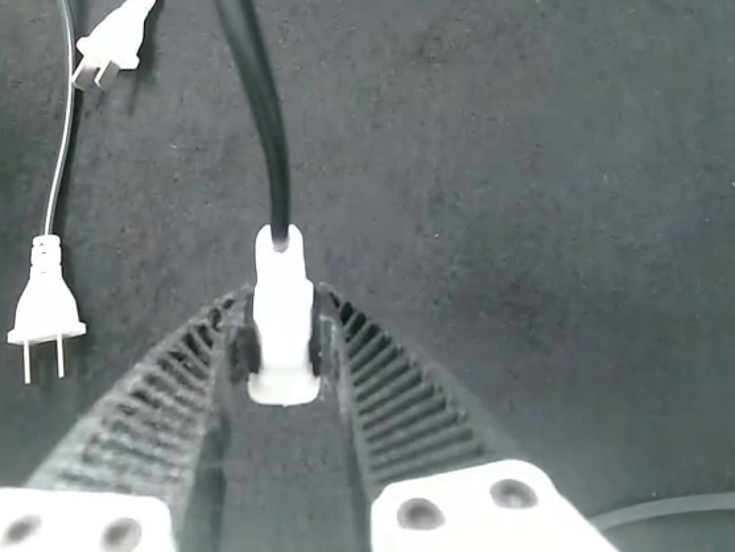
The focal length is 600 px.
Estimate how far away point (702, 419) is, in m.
0.190
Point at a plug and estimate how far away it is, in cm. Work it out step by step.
Position in the image: (45, 305)
Edges: (18, 302), (79, 319)
Size in pixels = sqrt((79 - 18)^2 + (319 - 302)^2) = 63 px
Actual size: about 2.2 cm
Distance = focal length * actual size / size in pixels = 600 * 2.2 / 63 = 21.0 cm
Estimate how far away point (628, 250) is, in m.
0.206
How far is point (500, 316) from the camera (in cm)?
20.5
